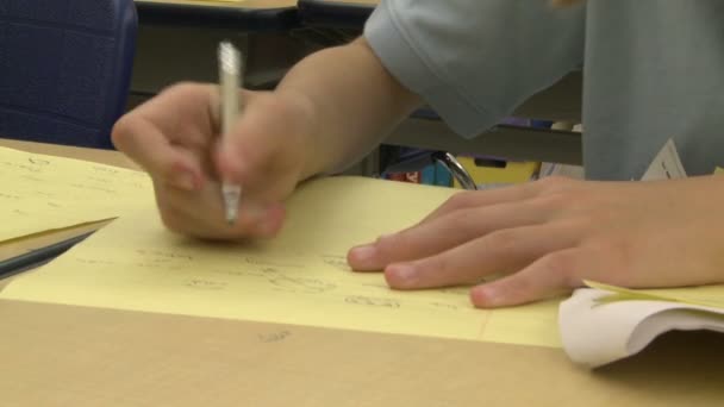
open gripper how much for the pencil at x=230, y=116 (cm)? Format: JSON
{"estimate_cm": 0.8}

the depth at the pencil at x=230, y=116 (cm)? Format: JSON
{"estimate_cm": 87.1}

